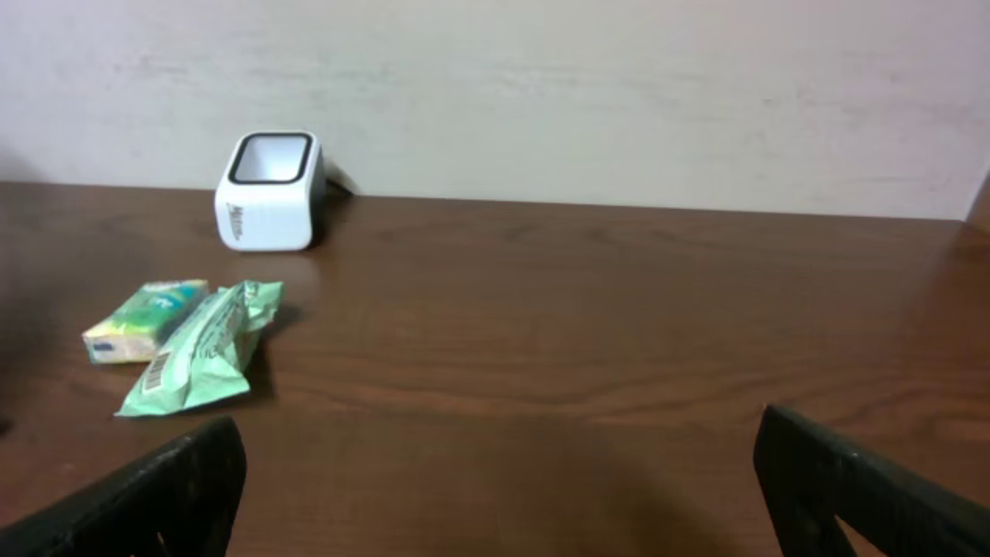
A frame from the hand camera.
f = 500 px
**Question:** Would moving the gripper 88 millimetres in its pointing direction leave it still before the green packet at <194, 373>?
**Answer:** yes

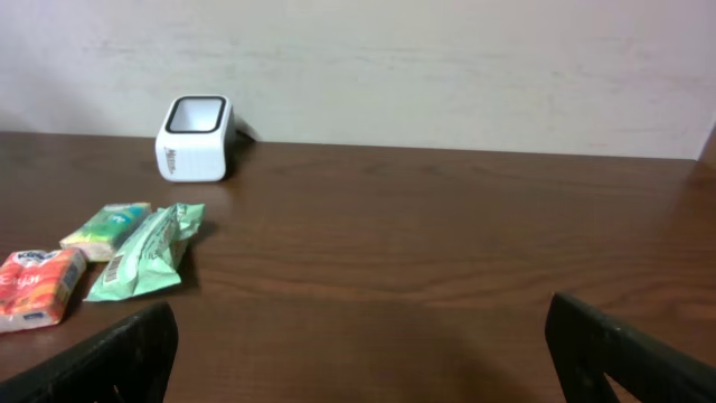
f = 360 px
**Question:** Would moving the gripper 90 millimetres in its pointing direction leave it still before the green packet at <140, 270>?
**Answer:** yes

